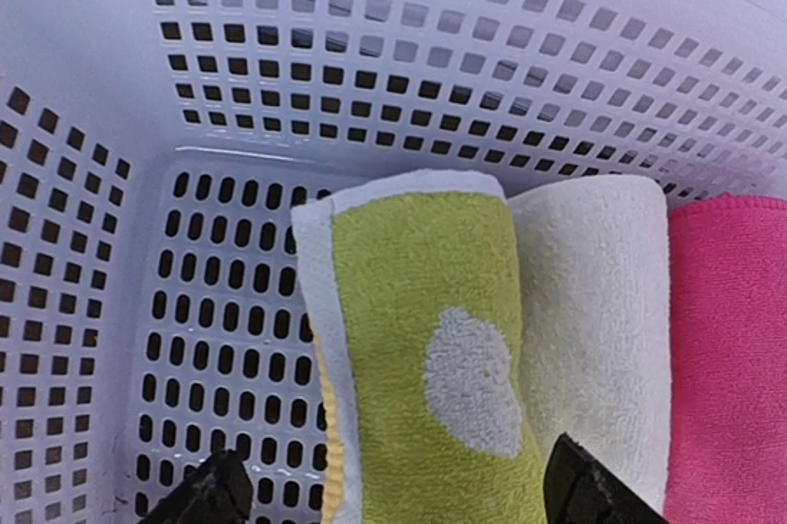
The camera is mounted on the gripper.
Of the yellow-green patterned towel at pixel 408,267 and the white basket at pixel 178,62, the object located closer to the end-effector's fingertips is the yellow-green patterned towel.
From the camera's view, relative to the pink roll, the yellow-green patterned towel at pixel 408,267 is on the left.
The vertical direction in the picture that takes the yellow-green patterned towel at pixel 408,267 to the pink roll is down.
